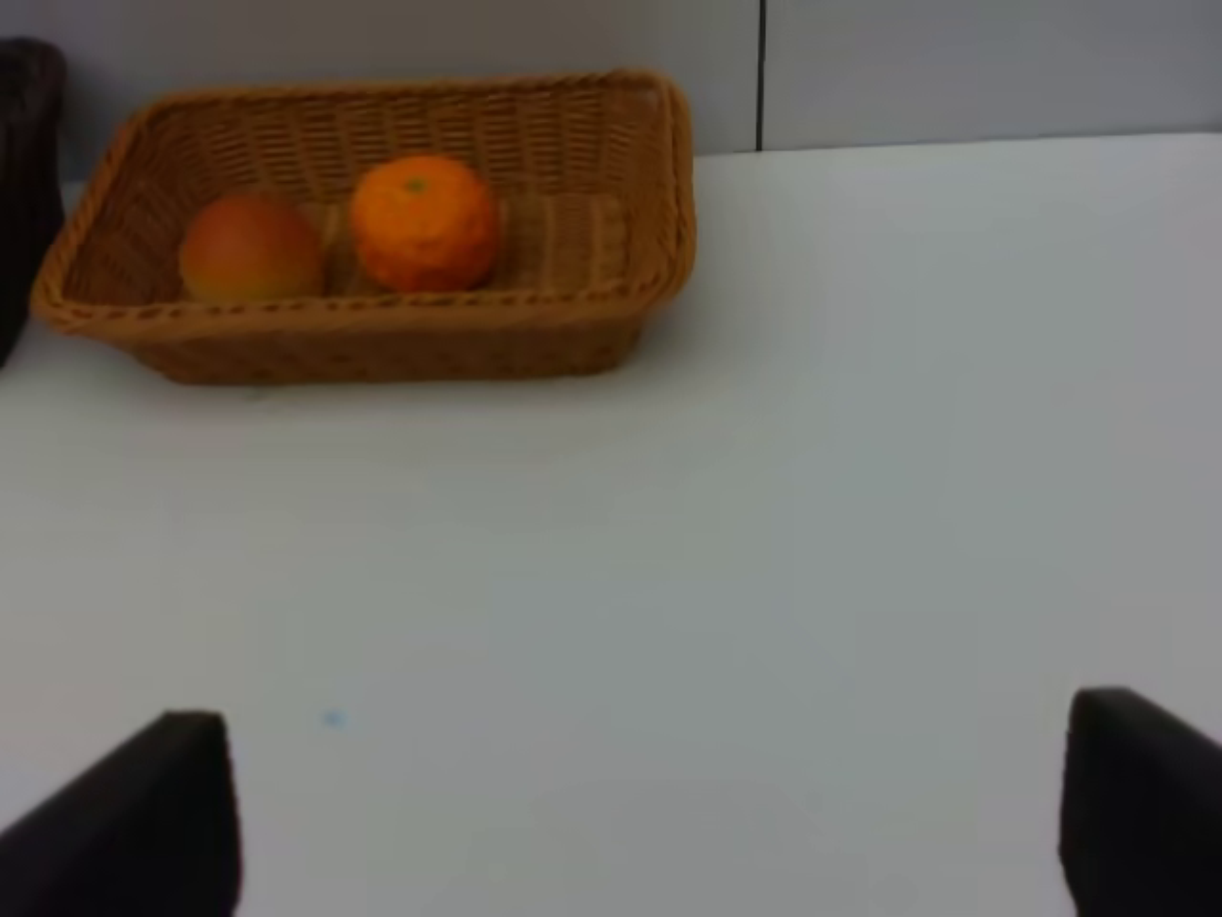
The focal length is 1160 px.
From end to end, how long is the tan basket, in centimetres? Tell me briefly.
=> Tip to tip, the tan basket measures about 30cm.
What's the camera depth reading for the tan basket, in centimetres? Tell me briefly.
=> The estimated depth of the tan basket from the camera is 51cm.
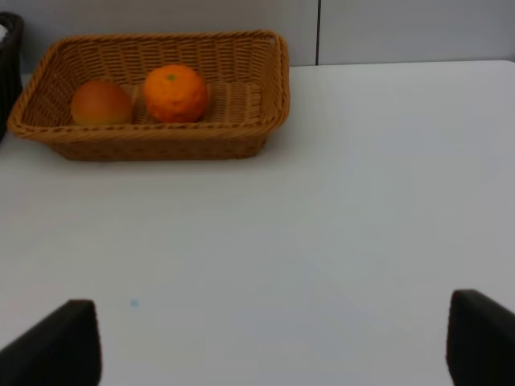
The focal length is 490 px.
From end to end, how long is the light tan basket, in centimetres? Tell me briefly.
=> Tip to tip, the light tan basket measures about 30cm.
What's the camera depth reading for the peach-like fruit, in centimetres? Tell me briefly.
=> The estimated depth of the peach-like fruit from the camera is 55cm.
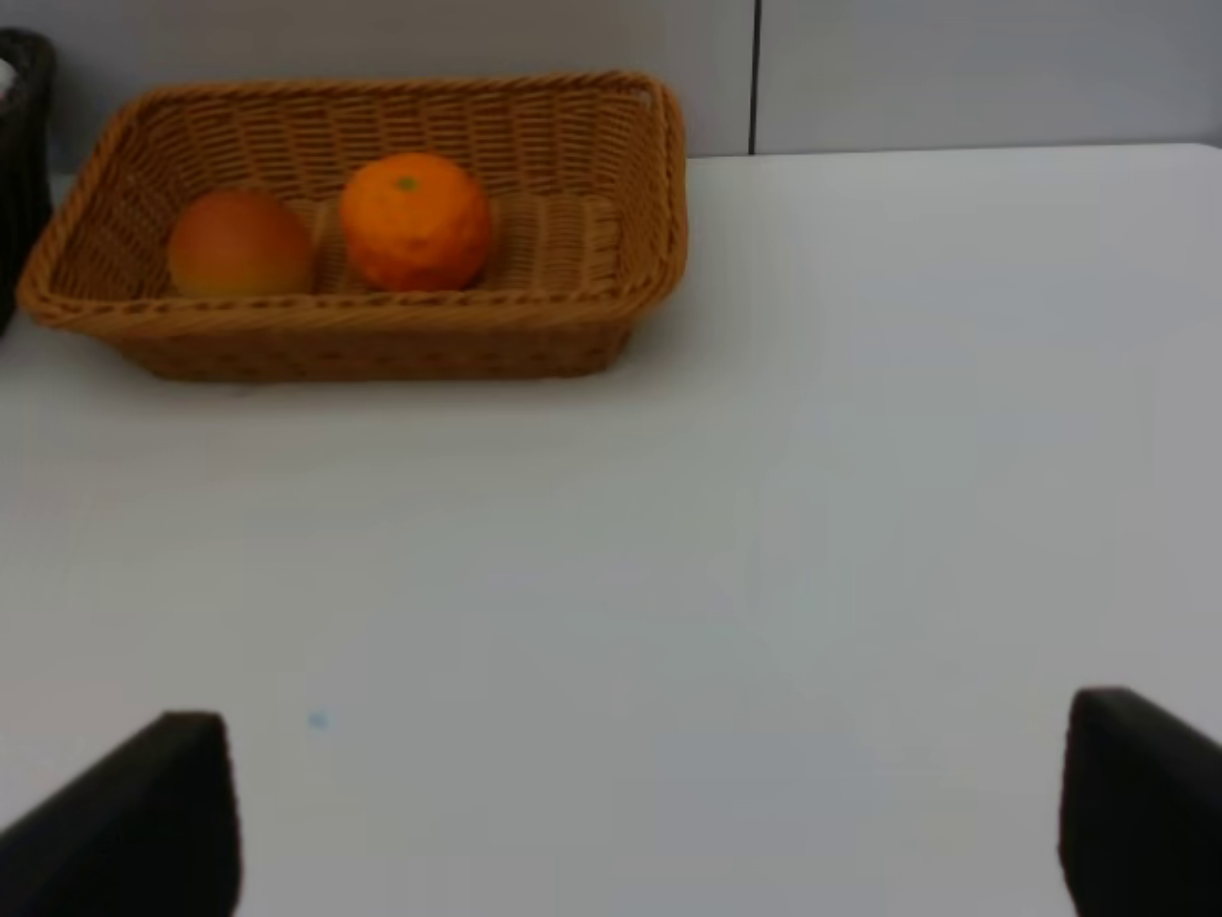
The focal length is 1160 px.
What's the camera depth reading for the peach, in centimetres? Tell me briefly.
=> The estimated depth of the peach from the camera is 55cm.
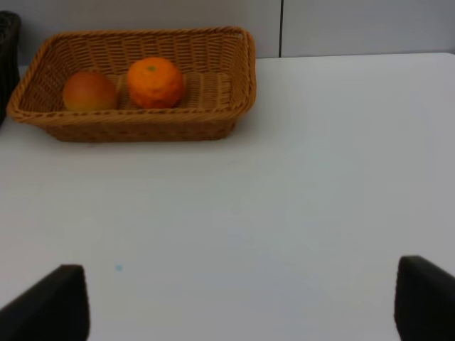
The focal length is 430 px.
What's the camera depth reading for the light basket, in centimetres? Tell me briefly.
=> The estimated depth of the light basket from the camera is 53cm.
